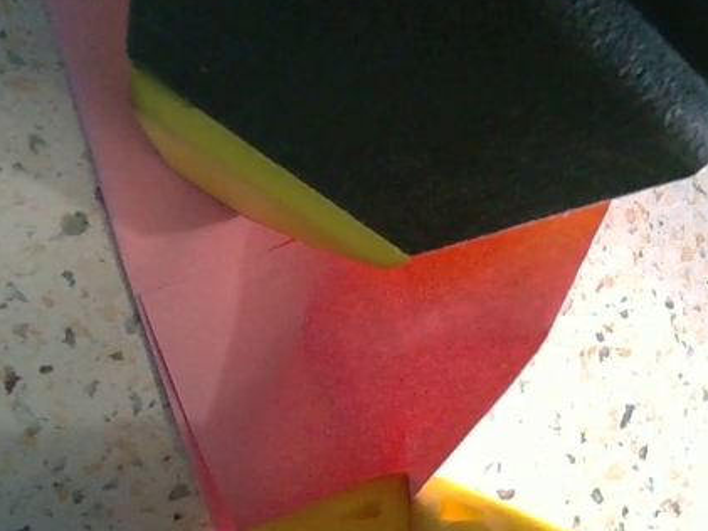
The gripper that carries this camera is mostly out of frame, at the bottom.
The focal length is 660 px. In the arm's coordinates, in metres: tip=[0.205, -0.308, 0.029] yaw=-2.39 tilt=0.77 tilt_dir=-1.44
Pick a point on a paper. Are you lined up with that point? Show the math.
Paper: pixel (367, 377)
Where the gripper would land if lowered vertically: (356, 492)
Offset right in the picture ≈ -0.005 m
Offset up in the picture ≈ 0.020 m
Picture right, in the arm's axes = (cos(yaw), sin(yaw)) = (cos(-2.39), sin(-2.39)) = (-0.731, -0.683)
Picture up, in the arm's axes = (-sin(yaw), cos(yaw)) = (0.683, -0.731)
Move = offset right × picture right + offset up × picture up = -0.005 × (-0.731, -0.683) + 0.020 × (0.683, -0.731) = (0.017, -0.011) m
Target = tip + move = (0.205, -0.308) + (0.017, -0.011) = (0.222, -0.319) m
Length of the move = √(0.017² + (-0.011)²) = 0.02025 m
Lined up (within 0.02 m)? 0.02025 ≥ 0.02, so no
